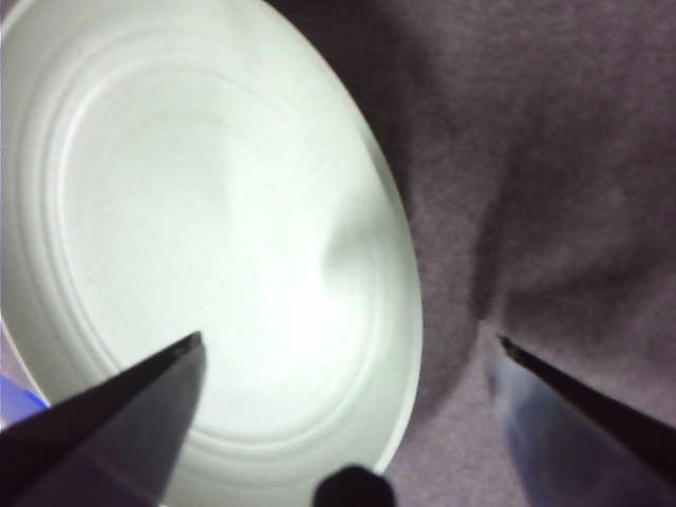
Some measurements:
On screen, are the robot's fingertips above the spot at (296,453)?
yes
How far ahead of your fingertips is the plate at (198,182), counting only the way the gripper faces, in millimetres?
54 millimetres
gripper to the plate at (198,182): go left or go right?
left
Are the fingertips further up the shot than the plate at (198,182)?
no
